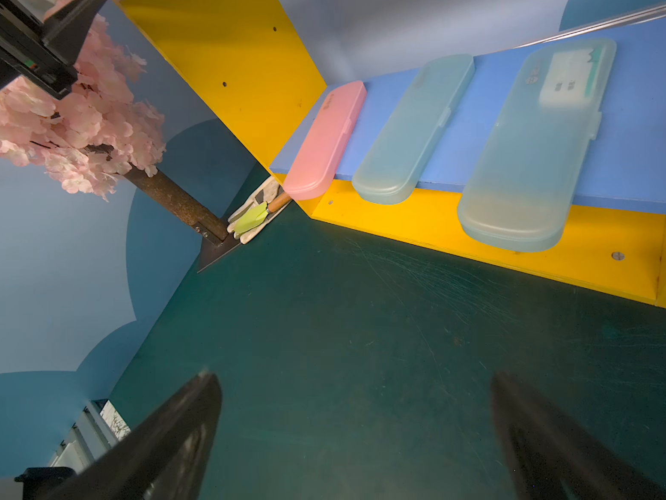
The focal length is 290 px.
**I'm aiming for the pink case at (312,172): left or right from here?**
left

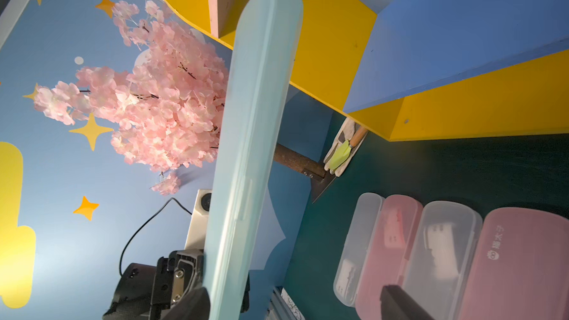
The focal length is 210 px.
**I'm aiming for the pink case at (391,243): left or right from here?**
right

